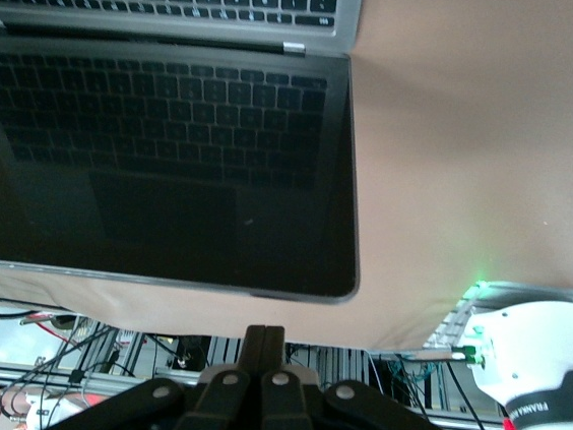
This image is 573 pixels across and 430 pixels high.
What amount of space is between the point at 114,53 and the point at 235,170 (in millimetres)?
149

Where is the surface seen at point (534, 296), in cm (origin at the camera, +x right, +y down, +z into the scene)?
(33.1, 10.8, 51.7)

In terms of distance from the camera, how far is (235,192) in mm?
178

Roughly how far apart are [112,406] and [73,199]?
0.329 ft

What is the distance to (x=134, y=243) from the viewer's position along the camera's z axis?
157 millimetres

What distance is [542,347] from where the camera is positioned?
0.482 m

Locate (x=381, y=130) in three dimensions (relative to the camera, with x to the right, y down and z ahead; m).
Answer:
(0.081, -0.072, 0.330)

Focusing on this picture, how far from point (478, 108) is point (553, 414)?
14.59 inches

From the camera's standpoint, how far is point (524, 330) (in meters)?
0.500

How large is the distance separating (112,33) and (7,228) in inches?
7.06

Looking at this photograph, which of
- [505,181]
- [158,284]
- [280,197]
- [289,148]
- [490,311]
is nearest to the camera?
[158,284]

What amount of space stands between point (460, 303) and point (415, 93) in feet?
1.182

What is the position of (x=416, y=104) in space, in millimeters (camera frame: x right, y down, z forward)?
(103, -88, 307)

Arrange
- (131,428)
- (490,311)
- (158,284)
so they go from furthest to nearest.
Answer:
(490,311) → (158,284) → (131,428)

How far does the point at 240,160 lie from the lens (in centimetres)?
19.3

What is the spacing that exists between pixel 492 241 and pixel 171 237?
1.276ft

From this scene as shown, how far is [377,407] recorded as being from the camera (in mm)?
103

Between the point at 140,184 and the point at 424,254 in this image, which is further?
the point at 424,254

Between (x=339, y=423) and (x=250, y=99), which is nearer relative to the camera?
(x=339, y=423)

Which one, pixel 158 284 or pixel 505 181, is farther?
pixel 505 181

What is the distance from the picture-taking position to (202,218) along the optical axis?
6.56 inches

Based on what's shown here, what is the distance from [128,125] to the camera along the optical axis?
0.210 metres

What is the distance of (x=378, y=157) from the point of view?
1.157 ft
